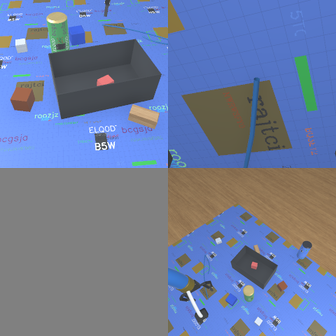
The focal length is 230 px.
(1) whats closer to the camera pixel <305, 40> or pixel <195, 70>
Solution: pixel <305, 40>
(2) Distance between pixel <195, 70> and pixel <329, 146> please
Measure in inches.
Solution: 5
(3) How far away from the viewer does pixel <241, 126> sit? Measure in inches.
Solution: 8
(4) How far is pixel <223, 147> from where the picture was taken? Measure in inches.
Solution: 8
(5) Compute the depth of pixel <329, 146> in camera coordinates. Measure in inches.
Solution: 7
(6) Pixel <305, 40> is how far from pixel <223, 147>? Measure in inches.
Solution: 5
